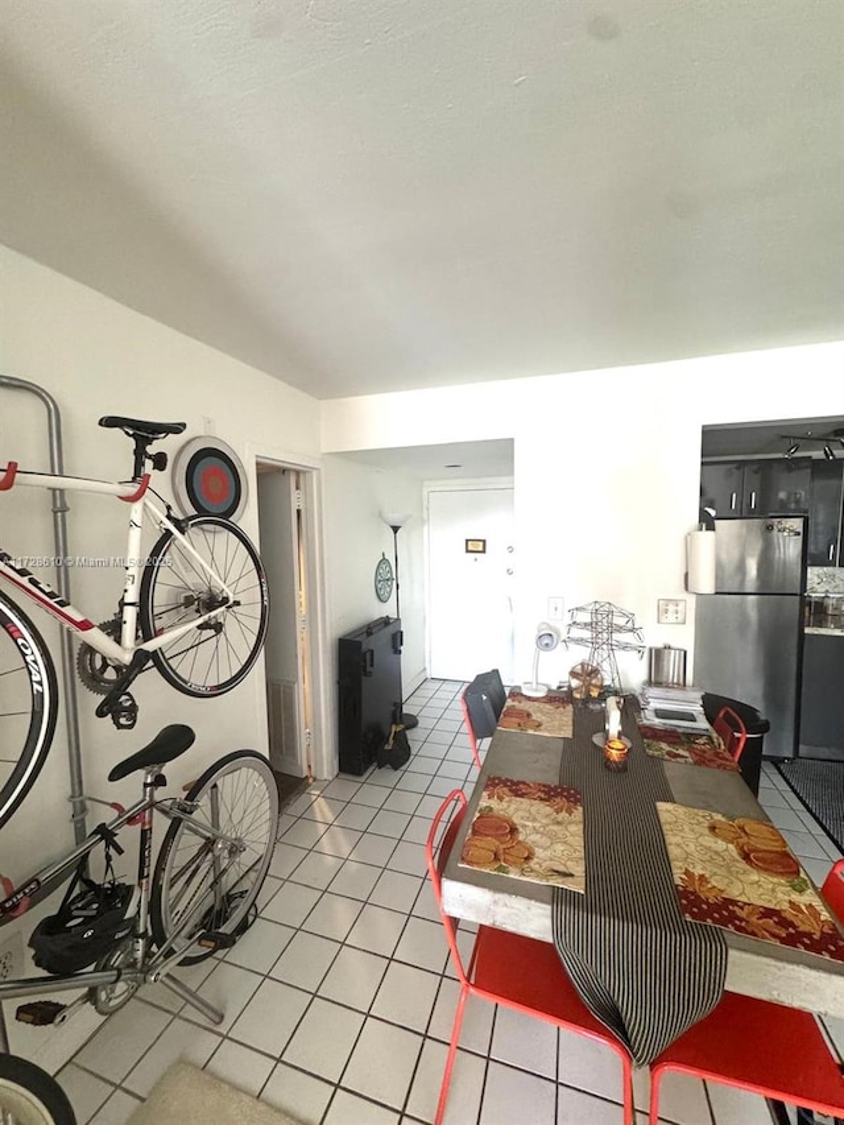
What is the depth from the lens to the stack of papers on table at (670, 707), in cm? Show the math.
Opposite edges: (639, 707), (704, 710)
Physical size parallel to the image plane ≈ 30.2 cm
Size in the image = √((704 − 639)² + (710 − 707)²) = 65 px
Focal length ≈ 440 px
Distance from the camera = focal length × physical size / size in the image = 440 × 30.2 / 65 = 204.4 cm
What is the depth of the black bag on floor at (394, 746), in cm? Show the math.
Opposite edges: (402, 723), (380, 768)
Physical size parallel to the image plane ≈ 33.7 cm
Size in the image = √((402 − 380)² + (768 − 723)²) = 50 px
Distance from the camera = focal length × physical size / size in the image = 440 × 33.7 / 50 = 296.6 cm
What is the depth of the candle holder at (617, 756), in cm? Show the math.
Opposite edges: (616, 737), (616, 771)
Physical size parallel to the image plane ≈ 12.1 cm
Size in the image = 771 − 737 = 34 px
Distance from the camera = focal length × physical size / size in the image = 440 × 12.1 / 34 = 156.6 cm
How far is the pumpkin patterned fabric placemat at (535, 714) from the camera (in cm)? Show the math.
Opposite edges: (502, 709), (573, 719)
Physical size parallel to the image plane ≈ 33.2 cm
Size in the image = √((573 − 502)² + (719 − 709)²) = 72 px
Distance from the camera = focal length × physical size / size in the image = 440 × 33.2 / 72 = 202.9 cm
